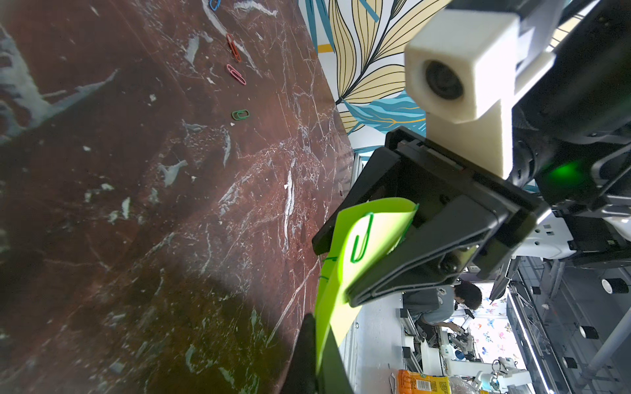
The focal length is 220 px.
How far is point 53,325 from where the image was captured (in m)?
0.103

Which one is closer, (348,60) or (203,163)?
(203,163)

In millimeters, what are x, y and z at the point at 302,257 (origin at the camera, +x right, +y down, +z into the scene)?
(-17, 79, 305)

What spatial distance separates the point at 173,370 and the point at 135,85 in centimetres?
18.1

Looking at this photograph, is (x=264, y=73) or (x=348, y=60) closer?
(x=264, y=73)

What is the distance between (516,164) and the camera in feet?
0.495

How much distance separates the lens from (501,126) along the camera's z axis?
99mm

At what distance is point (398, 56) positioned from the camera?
0.509 metres

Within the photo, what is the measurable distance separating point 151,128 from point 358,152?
0.602 metres

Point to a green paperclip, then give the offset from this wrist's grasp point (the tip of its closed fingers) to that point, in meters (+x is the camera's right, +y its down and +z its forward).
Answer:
(362, 240), offset (0.021, -0.032, 0.003)

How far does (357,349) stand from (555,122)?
1.380ft

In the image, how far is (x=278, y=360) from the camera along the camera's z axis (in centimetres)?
23.0

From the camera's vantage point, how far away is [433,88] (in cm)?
9.3

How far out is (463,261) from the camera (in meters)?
0.130

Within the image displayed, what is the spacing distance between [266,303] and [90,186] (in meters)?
0.170

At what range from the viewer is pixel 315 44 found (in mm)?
528

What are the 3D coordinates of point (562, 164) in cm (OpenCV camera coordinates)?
(19.5, -2.4, 17.4)

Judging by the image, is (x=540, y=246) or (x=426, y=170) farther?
(x=540, y=246)
